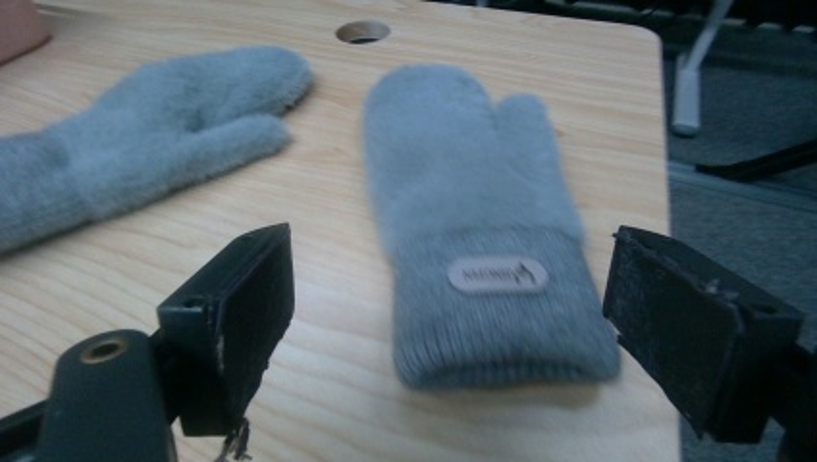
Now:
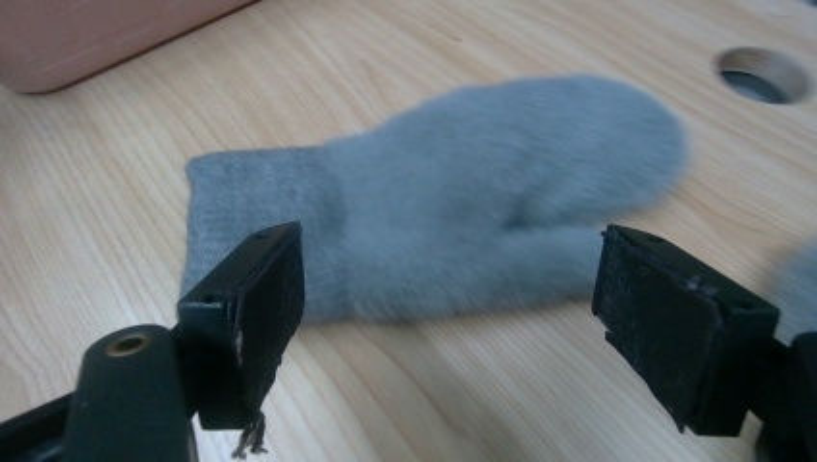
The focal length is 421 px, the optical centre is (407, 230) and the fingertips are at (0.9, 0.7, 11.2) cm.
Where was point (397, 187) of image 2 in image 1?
[104, 128]
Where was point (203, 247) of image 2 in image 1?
out of view
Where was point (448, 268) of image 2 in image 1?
[152, 156]
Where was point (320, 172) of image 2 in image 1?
[40, 137]
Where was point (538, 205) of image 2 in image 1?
[210, 114]
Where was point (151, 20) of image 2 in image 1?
out of view
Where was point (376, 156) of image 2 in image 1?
[85, 119]
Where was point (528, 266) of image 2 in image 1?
[209, 142]
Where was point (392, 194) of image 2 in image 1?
[101, 132]
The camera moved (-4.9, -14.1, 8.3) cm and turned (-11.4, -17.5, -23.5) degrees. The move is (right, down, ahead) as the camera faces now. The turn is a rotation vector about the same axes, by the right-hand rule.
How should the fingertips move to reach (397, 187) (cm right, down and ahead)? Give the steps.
Match in image 1: (104, 128)
Lens distortion: small
Corrected for the turn = (104, 128) rotated by (11.4, 17.5, 23.5) degrees = (323, -28)
Disparity in y = -28 - 187 = -215 px
Pixels from centre = -28 - 230 = -258 px
Depth = (focal length * move down - pixels from centre * move ahead) / disparity = (421 * (-14.1) - (-258) * 8.3) / (-215) = (-5936.1 - (-2141.4)) / (-215) = -3794.7 / (-215) = 17.6 cm
Right of the camera = (x - centre x) * depth / focal length = (397 - 407) * 17.6 / 421 = -0.4 cm
Down from the camera = (y - centre y) * depth / focal length = (187 - 230) * 17.6 / 421 = -1.8 cm
From the fingertips = (right, down, depth) - fingertips = (-0.4, -1.8, 17.6) - (0.9, 0.7, 11.2) = (-1.3, -2.5, 6.4) cm
Would the fingertips close on that exact spot? no
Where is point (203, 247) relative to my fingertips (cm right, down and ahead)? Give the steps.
Match in image 1: out of view, so can't triangulate
Estimated depth: about 15.0 cm
Right of the camera = (x - centre x) * depth / focal length = (203 - 407) * 15.0 / 421 = -7.3 cm
Down from the camera = (y - centre y) * depth / focal length = (247 - 230) * 15.0 / 421 = 0.6 cm
From the fingertips = (right, down, depth) - fingertips = (-7.3, 0.6, 15.0) - (0.9, 0.7, 11.2) = (-8.2, -0.1, 3.8) cm
Would the fingertips close on that exact spot? no
